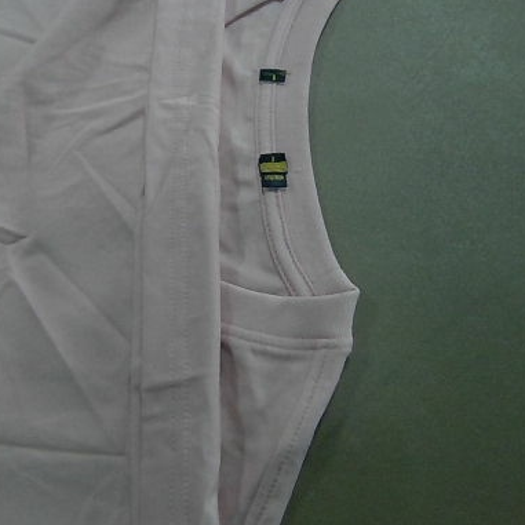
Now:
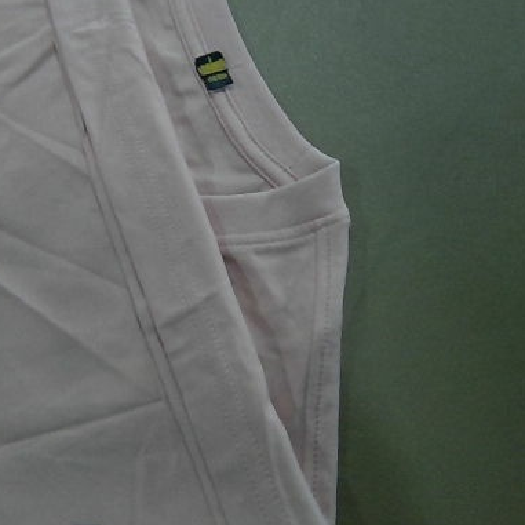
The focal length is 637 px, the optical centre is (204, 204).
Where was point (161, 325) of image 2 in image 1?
[146, 388]
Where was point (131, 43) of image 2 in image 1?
[208, 125]
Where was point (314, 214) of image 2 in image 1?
[318, 333]
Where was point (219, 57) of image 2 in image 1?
[283, 159]
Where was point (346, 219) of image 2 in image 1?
[347, 348]
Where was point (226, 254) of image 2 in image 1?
[225, 343]
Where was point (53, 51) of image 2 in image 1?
[141, 113]
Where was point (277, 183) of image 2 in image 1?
[295, 293]
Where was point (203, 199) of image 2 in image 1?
[222, 285]
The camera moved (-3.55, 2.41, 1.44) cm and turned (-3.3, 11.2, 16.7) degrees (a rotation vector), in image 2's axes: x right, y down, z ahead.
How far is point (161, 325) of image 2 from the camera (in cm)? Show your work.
In image 1: (146, 388)
Lens distortion: small
Without the rotation = (146, 388) rotated by (3.3, -11.2, -16.7) degrees = (72, 381)
Parallax in x = 72 - 161 = -89 px
Pixels from centre = 72 - 204 = -132 px
Depth = (focal length * move right - pixels from centre * move ahead) / parallax = (637 * (-3.55) - (-132) * 1.44) / (-89) = (-2261.35 - (-190.08)) / (-89) = -2071.27 / (-89) = 23.3 cm
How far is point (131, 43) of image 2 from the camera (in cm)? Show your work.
In image 1: (208, 125)
Lens distortion: small
Without the rotation = (208, 125) rotated by (3.3, -11.2, -16.7) degrees = (54, 106)
Parallax in x = 54 - 131 = -77 px
Pixels from centre = 54 - 204 = -150 px
Depth = (focal length * move right - pixels from centre * move ahead) / parallax = (637 * (-3.55) - (-150) * 1.44) / (-77) = (-2261.35 - (-216)) / (-77) = -2045.35 / (-77) = 26.6 cm
